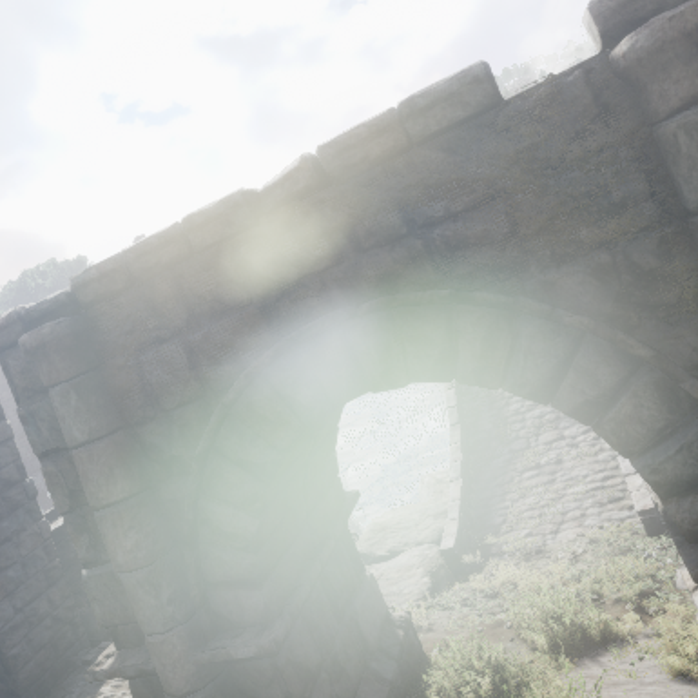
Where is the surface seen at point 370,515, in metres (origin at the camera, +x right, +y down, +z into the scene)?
(0.61, 5.50, 20.33)

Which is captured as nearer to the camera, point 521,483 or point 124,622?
point 124,622

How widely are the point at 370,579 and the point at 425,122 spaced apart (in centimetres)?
601

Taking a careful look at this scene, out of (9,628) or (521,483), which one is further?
(521,483)

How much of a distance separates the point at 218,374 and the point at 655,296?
3.49m

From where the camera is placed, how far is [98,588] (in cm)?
608

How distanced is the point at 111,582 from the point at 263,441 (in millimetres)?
2444

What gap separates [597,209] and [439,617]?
750 centimetres

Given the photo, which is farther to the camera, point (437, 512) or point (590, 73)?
point (437, 512)

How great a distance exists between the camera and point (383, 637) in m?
7.80

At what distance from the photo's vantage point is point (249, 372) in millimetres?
5006

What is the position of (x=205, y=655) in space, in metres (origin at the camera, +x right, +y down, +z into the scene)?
(-1.36, 2.80, 5.55)

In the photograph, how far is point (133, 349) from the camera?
537 centimetres

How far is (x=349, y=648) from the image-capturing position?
7011 mm

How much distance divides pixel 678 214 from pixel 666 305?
61cm

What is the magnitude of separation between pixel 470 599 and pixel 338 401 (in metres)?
6.67

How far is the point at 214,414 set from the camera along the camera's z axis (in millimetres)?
5186

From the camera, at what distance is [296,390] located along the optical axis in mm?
5028

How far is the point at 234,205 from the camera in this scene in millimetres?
4764

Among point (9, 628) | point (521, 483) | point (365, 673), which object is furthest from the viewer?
point (521, 483)

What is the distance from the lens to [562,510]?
13.5 metres

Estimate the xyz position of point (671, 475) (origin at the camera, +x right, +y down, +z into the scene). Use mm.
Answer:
(2222, 855, 4414)

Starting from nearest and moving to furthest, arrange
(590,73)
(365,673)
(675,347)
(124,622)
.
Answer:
1. (590,73)
2. (675,347)
3. (124,622)
4. (365,673)
